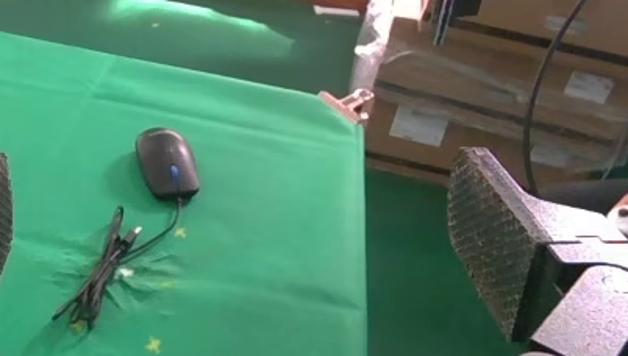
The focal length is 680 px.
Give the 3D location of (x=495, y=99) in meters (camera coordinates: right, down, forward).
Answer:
(0.490, -0.221, 1.984)

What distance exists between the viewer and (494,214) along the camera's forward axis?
0.470 ft

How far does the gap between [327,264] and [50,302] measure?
26.4cm

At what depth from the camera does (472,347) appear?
66.22 inches

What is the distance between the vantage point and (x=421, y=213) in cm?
203.9

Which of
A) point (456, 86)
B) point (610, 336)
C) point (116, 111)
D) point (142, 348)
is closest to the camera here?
point (610, 336)

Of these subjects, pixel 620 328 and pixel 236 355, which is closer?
pixel 620 328

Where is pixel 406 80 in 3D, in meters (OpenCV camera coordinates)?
(0.250, -0.274, 1.956)

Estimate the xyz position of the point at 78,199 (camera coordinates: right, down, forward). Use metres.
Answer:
(-0.244, 0.023, 0.681)

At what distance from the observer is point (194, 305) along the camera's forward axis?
23.79 inches

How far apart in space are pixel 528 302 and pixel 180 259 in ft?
1.775

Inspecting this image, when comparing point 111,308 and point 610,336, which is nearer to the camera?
point 610,336

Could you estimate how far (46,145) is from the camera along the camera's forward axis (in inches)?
29.15

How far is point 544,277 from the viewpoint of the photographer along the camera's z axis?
12.9cm

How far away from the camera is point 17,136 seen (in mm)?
744

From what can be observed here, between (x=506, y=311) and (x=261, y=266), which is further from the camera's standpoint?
(x=261, y=266)

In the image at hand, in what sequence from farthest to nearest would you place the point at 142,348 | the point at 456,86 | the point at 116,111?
the point at 456,86 → the point at 116,111 → the point at 142,348

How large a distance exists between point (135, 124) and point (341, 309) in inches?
13.74

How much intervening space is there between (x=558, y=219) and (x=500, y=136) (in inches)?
78.18

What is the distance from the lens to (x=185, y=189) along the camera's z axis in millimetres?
709

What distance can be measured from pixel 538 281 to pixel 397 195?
1970mm

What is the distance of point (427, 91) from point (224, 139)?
4.095 ft

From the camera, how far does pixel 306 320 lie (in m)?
0.617
